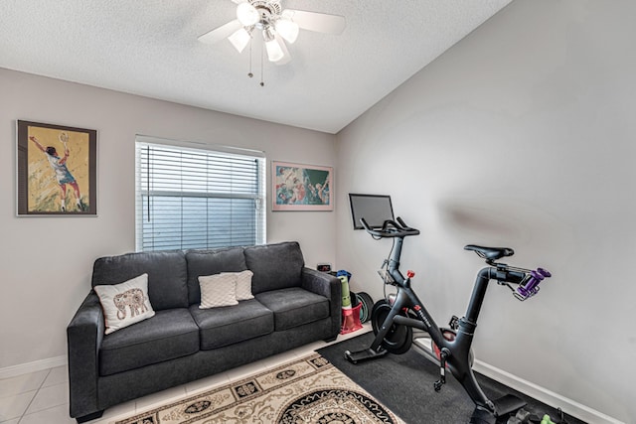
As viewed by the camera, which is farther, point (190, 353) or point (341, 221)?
point (341, 221)

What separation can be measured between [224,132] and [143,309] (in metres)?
2.01

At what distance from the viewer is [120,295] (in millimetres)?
2230

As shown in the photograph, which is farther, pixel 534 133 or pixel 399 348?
pixel 399 348

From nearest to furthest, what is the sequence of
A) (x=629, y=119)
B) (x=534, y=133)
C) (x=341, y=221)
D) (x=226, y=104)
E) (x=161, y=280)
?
(x=629, y=119) < (x=534, y=133) < (x=161, y=280) < (x=226, y=104) < (x=341, y=221)

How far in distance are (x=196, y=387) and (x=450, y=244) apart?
2505 millimetres

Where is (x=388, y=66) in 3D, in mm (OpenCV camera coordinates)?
(701, -1461, 2812)

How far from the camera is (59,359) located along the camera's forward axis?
2.46 meters

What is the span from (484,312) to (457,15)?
2505 millimetres

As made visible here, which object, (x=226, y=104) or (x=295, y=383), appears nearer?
(x=295, y=383)

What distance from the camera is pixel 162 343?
2037 mm

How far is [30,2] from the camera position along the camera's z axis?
1.79m

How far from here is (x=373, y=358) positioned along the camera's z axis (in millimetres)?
2582

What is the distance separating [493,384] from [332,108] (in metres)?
3.19

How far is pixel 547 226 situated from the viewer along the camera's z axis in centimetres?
208

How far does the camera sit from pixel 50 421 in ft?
5.96

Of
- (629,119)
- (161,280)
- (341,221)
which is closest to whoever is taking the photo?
(629,119)

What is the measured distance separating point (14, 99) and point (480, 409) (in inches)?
167

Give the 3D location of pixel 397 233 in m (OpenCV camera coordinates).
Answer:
(0.70, 0.19, 2.47)

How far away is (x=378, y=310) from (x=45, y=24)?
352cm

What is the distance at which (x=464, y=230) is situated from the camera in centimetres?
258

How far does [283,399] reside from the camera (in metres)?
2.04

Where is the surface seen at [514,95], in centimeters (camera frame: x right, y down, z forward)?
(157, -93, 225)
